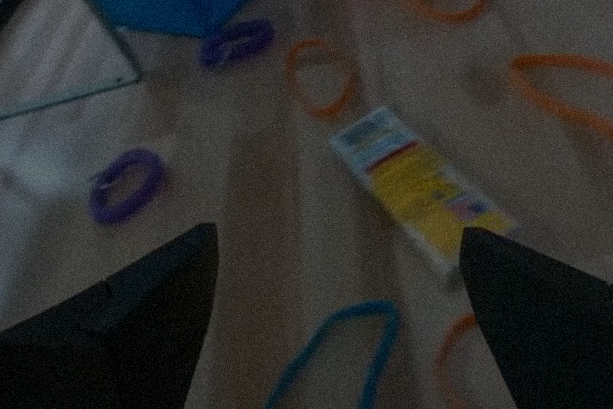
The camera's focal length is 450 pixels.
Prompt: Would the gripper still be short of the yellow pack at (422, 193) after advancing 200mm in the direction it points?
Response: no

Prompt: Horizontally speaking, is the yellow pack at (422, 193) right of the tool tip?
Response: yes

